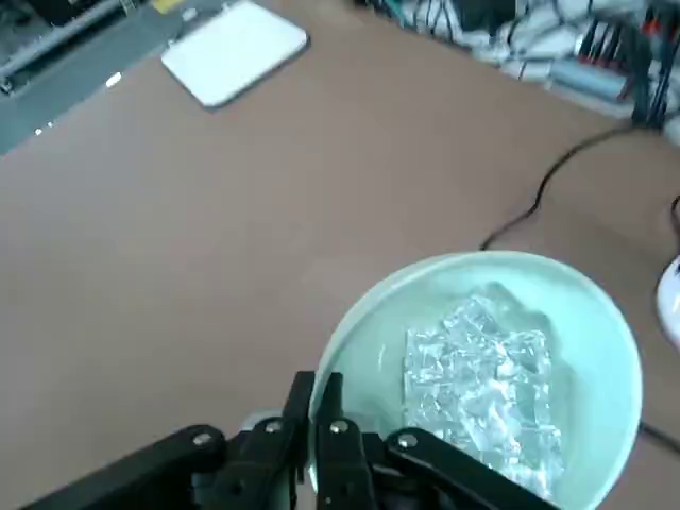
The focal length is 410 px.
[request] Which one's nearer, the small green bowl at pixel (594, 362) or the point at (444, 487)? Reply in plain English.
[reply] The nearer one is the point at (444, 487).
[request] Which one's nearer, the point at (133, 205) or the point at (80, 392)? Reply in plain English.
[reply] The nearer one is the point at (80, 392).
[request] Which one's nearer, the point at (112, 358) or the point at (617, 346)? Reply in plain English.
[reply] The nearer one is the point at (617, 346).
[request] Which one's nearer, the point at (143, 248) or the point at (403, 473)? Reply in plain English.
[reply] The nearer one is the point at (403, 473).
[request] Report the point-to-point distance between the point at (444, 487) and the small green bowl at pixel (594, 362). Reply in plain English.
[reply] They're about 12.1 centimeters apart.
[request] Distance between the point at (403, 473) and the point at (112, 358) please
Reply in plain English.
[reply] 51.7 centimeters or so.
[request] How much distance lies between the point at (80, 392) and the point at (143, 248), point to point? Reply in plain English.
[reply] Straight line: 21.0 centimeters.
